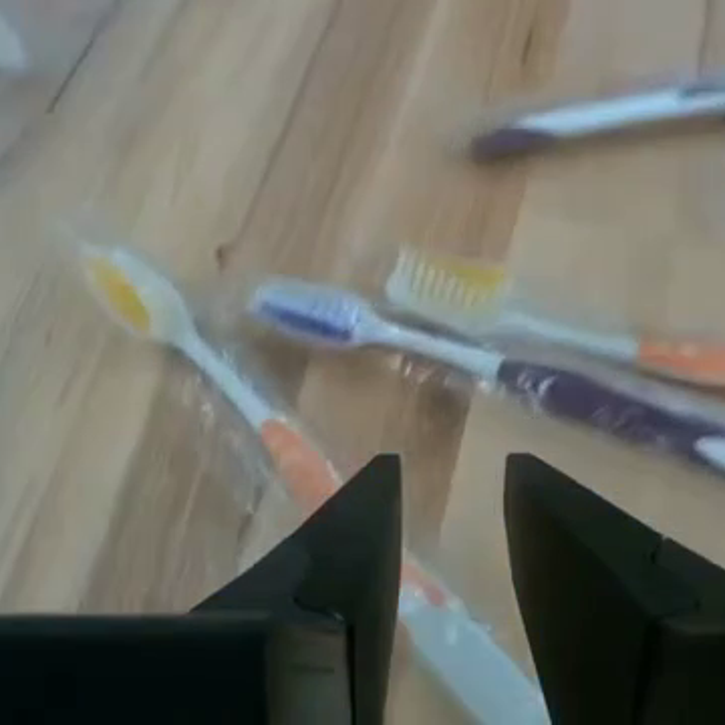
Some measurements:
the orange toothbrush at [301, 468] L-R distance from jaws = 1.4 in left
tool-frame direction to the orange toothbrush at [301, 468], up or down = down
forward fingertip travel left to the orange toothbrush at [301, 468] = 1.8 in
